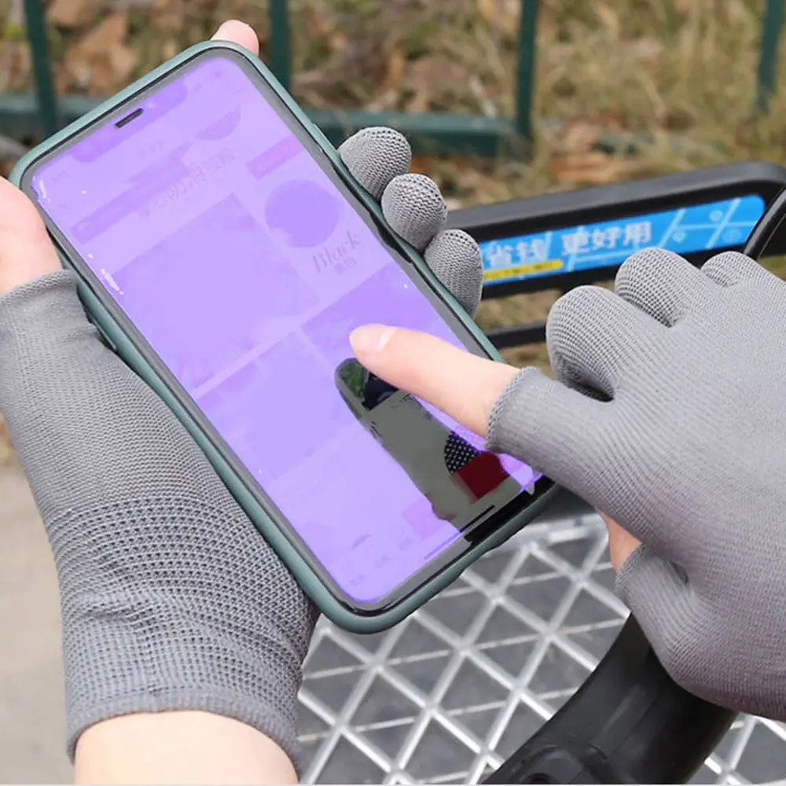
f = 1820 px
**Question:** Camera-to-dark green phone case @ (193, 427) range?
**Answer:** 46.4 cm

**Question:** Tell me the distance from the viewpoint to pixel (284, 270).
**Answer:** 47.8 cm

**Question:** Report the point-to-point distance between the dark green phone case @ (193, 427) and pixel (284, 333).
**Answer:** 3.5 cm

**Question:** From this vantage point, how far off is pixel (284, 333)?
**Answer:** 47.4 cm

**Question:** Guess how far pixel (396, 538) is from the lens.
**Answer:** 46.6 cm

